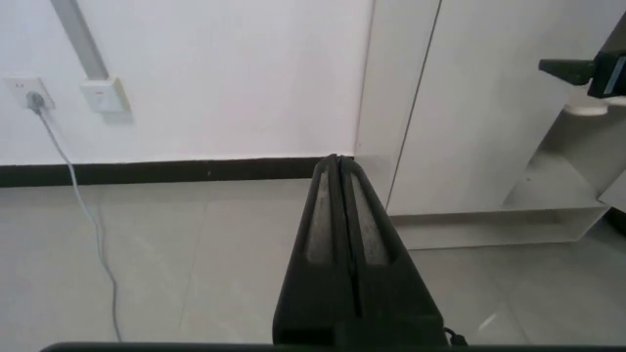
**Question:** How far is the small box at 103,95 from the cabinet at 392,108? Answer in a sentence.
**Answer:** A string stretched from the small box at 103,95 to the cabinet at 392,108 would measure 427mm.

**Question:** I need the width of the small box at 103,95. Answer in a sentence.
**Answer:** The true width of the small box at 103,95 is 55mm.

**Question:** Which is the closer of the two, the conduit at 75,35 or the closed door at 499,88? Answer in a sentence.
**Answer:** Looking at the conduit at 75,35 and the closed door at 499,88, what sits nearer the lens is the closed door.

